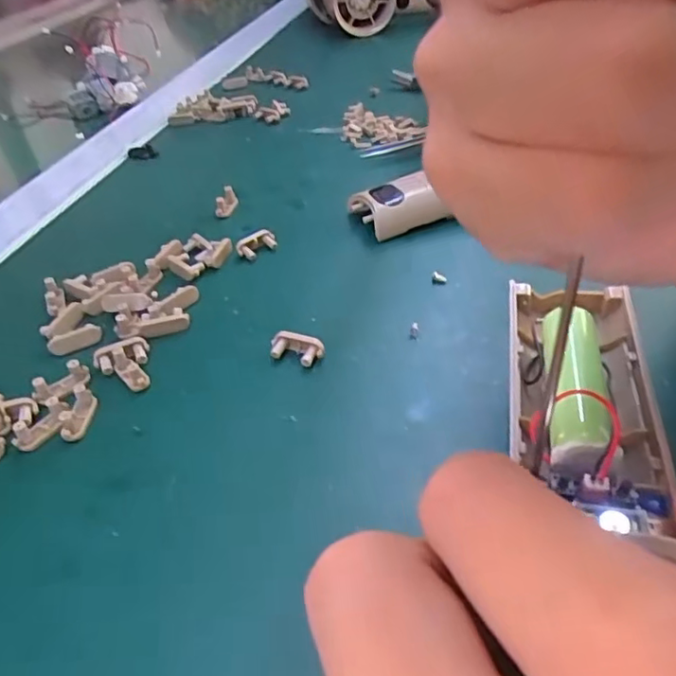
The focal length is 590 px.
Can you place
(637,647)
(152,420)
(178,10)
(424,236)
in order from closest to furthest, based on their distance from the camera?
(637,647)
(152,420)
(424,236)
(178,10)

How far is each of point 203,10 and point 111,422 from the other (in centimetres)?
82.8

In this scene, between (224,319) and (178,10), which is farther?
(178,10)

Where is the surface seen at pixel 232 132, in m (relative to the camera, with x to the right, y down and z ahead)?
(-0.069, -0.134, 0.388)

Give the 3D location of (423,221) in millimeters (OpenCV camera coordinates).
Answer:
(39, -54, 273)

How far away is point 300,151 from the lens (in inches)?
14.18

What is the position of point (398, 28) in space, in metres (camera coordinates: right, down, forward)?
(0.056, -0.289, 0.556)

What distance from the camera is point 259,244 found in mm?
272

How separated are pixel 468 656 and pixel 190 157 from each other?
1.141 ft

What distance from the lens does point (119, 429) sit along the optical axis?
0.194 m

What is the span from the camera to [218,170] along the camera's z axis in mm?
350

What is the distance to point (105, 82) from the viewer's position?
0.452 metres

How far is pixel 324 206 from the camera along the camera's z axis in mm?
303

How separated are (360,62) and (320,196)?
29.9cm

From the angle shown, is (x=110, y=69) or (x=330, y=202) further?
(x=110, y=69)

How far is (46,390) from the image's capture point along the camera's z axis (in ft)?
0.673

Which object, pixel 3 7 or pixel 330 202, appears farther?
pixel 3 7

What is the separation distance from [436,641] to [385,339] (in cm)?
15.7

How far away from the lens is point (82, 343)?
0.741 ft

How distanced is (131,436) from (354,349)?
0.082 metres

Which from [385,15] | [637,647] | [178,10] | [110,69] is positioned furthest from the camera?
[178,10]

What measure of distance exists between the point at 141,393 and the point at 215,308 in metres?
0.051

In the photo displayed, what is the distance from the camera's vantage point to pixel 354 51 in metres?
0.544
